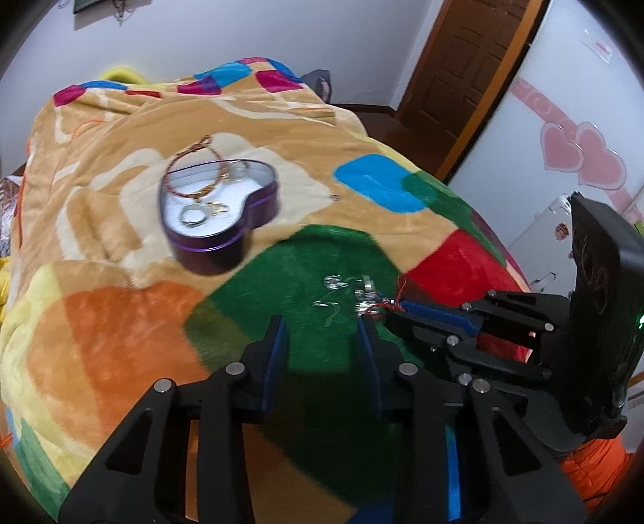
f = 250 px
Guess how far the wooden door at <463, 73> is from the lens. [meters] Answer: 1.175 meters
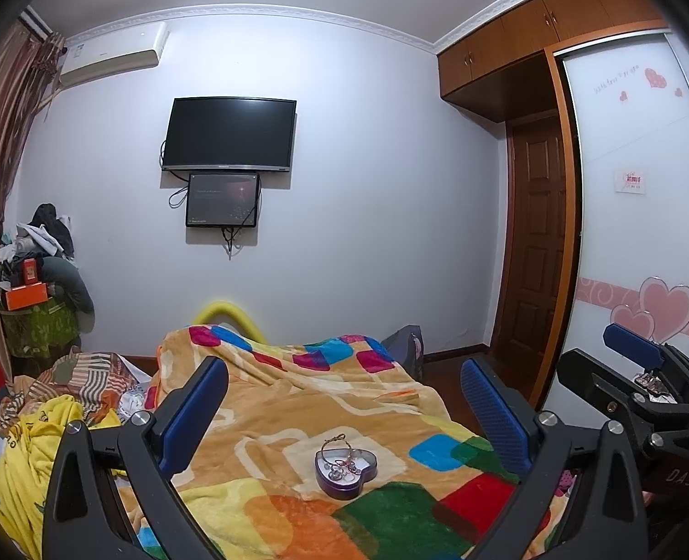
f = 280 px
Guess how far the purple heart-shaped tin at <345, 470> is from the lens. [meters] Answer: 0.377 meters
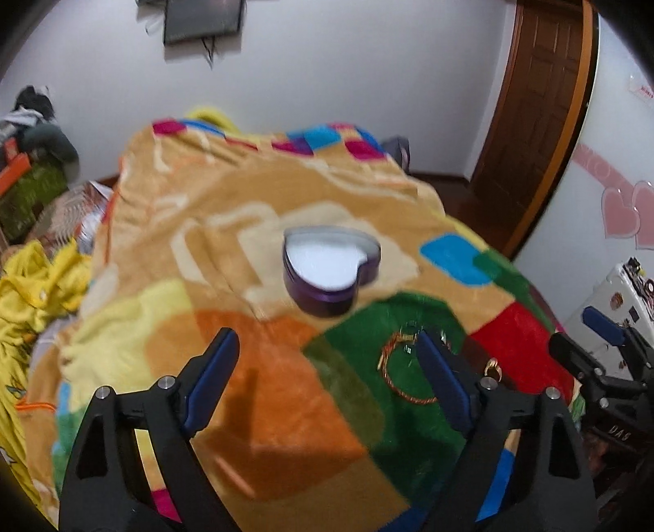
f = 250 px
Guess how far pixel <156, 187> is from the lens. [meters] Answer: 0.420 meters
